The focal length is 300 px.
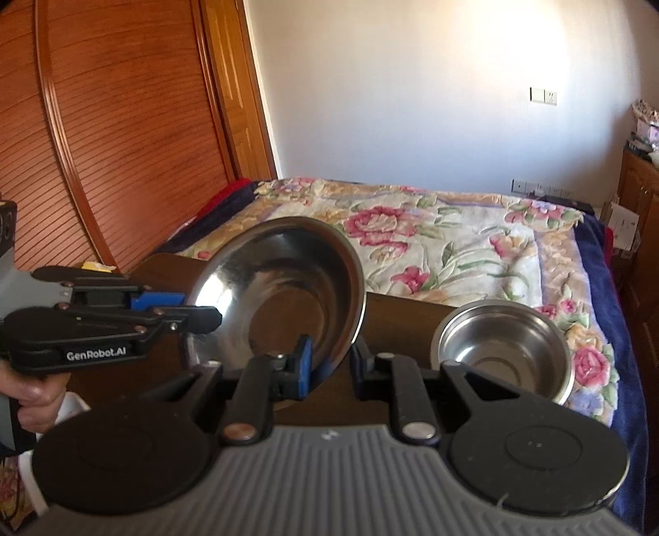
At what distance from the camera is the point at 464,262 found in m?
0.820

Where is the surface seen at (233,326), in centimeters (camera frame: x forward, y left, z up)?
(18.7, 6.3, -3.5)

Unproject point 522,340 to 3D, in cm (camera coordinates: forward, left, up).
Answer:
(23.4, -17.2, -6.2)

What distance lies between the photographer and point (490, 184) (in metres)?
1.677

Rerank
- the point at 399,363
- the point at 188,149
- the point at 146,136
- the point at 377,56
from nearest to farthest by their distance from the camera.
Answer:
the point at 399,363 < the point at 146,136 < the point at 188,149 < the point at 377,56

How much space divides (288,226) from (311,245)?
0.019m

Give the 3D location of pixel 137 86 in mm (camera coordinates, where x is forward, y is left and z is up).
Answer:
(770, 686, 653)

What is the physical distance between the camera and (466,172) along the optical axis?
171.3cm

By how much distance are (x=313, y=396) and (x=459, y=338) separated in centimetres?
14.2

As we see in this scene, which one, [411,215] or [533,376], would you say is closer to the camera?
[533,376]

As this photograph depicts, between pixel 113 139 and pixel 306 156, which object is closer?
pixel 113 139

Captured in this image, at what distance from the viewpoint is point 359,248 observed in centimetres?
94.0

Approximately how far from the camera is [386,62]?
1.520 meters

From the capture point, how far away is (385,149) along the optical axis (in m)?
1.875

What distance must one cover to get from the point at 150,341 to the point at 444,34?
6.323 ft

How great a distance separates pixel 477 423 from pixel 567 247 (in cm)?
102.7

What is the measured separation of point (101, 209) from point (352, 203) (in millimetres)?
948

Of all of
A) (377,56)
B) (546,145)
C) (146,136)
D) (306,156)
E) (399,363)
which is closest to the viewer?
(399,363)

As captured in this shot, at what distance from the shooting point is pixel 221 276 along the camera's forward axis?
19.2 centimetres

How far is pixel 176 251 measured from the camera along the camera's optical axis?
971 mm

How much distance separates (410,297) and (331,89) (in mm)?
1647

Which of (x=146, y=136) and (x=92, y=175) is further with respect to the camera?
(x=146, y=136)

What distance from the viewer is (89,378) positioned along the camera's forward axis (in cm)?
30.0
